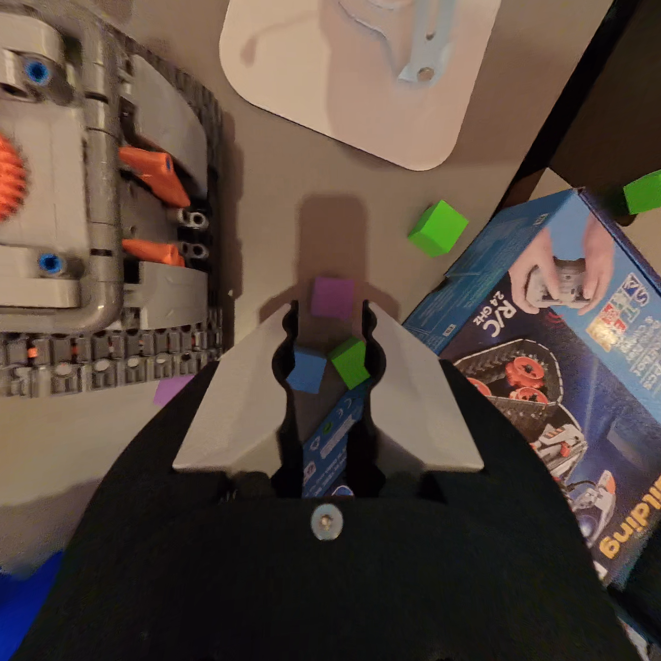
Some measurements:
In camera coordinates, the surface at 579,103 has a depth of 21.9 cm.
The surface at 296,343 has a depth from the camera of 20.6 cm.
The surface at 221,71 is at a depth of 17.8 cm.
